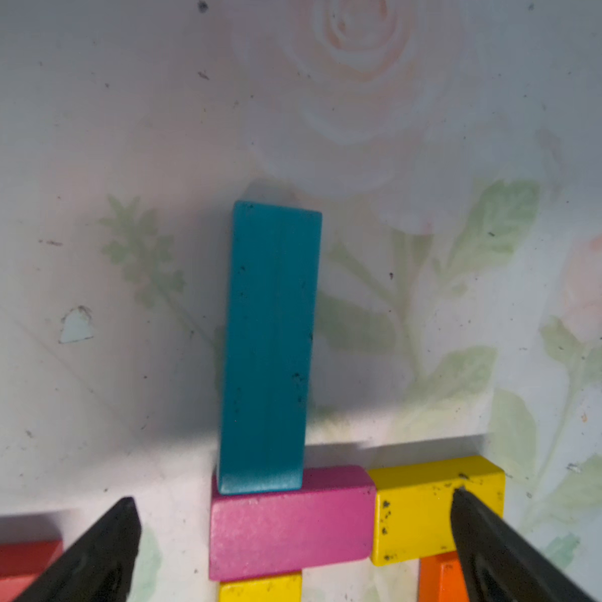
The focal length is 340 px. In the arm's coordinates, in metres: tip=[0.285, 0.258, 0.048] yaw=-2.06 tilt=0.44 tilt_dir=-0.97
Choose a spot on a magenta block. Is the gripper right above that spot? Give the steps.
Magenta block: at (290, 524)
Where the gripper would land: (272, 463)
Offset right in the picture ≈ 0.007 m
Offset up in the picture ≈ -0.022 m
Picture right, in the arm's axes = (cos(yaw), sin(yaw)) = (cos(-2.06), sin(-2.06)) = (-0.470, -0.883)
Picture up, in the arm's axes = (-sin(yaw), cos(yaw)) = (0.883, -0.470)
Move = offset right × picture right + offset up × picture up = 0.007 × (-0.470, -0.883) + (-0.022) × (0.883, -0.470) = (-0.023, 0.004) m
New position = tip + move = (0.285, 0.258) + (-0.023, 0.004) = (0.262, 0.262) m
Distance to move = √((-0.023)² + 0.004²) = 0.023 m
Lined up (within 0.02 m)? 0.023 ≥ 0.02, so no
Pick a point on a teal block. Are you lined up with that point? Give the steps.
Teal block: at (269, 340)
Where the gripper would land: (272, 463)
Offset right in the picture ≈ -0.001 m
Offset up in the picture ≈ 0.039 m
Picture right, in the arm's axes = (cos(yaw), sin(yaw)) = (cos(-2.06), sin(-2.06)) = (-0.470, -0.883)
Picture up, in the arm's axes = (-sin(yaw), cos(yaw)) = (0.883, -0.470)
Move = offset right × picture right + offset up × picture up = -0.001 × (-0.470, -0.883) + 0.039 × (0.883, -0.470) = (0.035, -0.017) m
New position = tip + move = (0.285, 0.258) + (0.035, -0.017) = (0.320, 0.241) m
Distance to move = √(0.035² + (-0.017)²) = 0.039 m
Lined up (within 0.02 m)? 0.039 ≥ 0.02, so no
